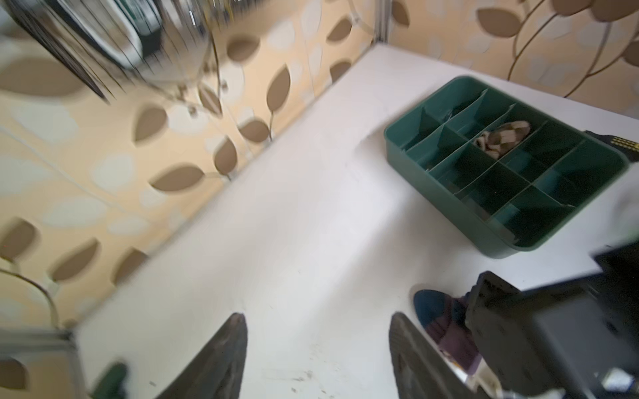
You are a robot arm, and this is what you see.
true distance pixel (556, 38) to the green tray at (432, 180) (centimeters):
46
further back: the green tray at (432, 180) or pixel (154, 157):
pixel (154, 157)
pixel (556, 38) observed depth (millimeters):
495
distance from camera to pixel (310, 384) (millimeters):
361
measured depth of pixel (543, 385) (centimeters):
15
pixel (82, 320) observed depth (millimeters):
506
